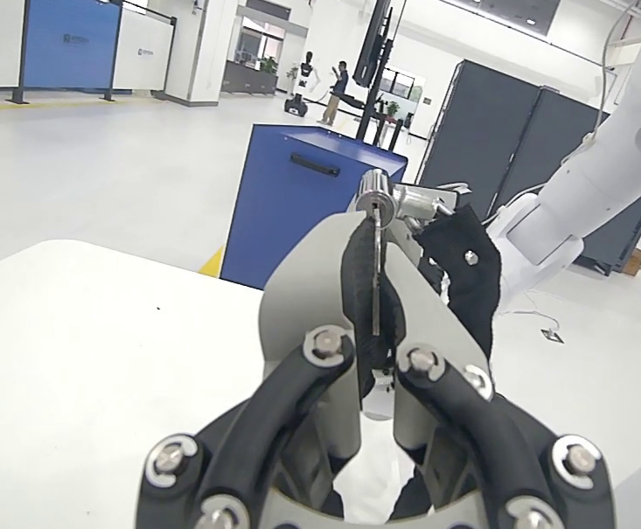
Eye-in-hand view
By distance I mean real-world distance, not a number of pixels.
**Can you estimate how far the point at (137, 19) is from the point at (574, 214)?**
18.3 feet

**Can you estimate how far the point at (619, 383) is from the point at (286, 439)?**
9.1 feet

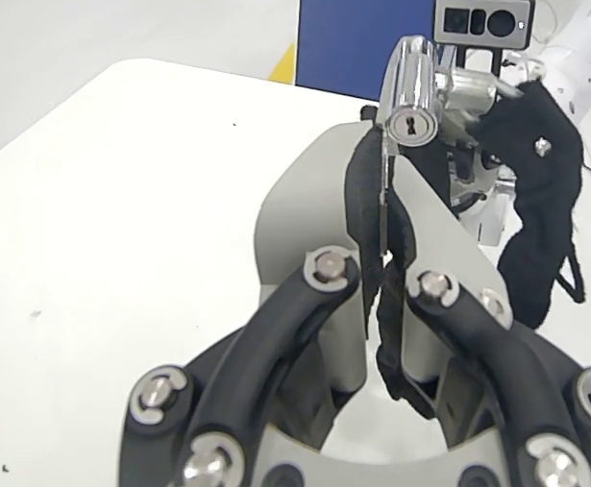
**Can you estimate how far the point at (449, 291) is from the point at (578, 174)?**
0.4 feet

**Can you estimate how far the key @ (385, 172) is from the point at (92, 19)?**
8.2 feet

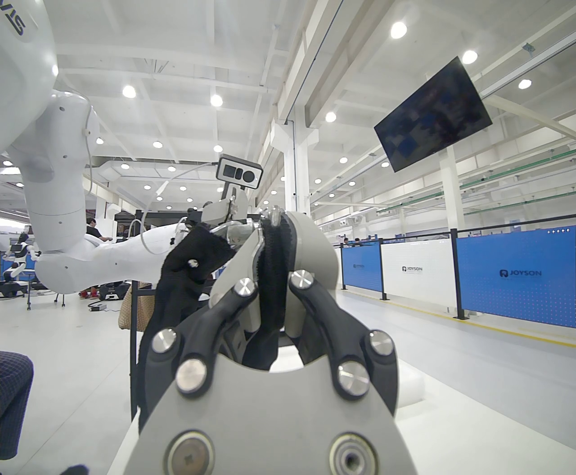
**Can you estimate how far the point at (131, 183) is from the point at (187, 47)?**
13.2 feet

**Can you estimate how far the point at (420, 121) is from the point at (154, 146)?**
16.3 feet

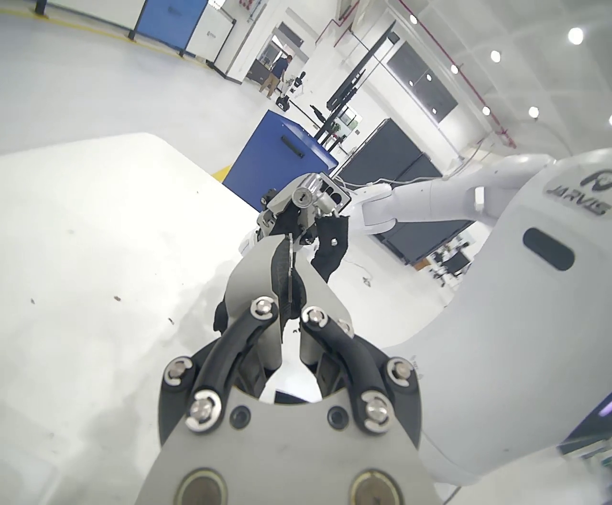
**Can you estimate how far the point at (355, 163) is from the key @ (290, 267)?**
13.4 feet

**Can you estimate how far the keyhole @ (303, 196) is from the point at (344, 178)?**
13.2 feet

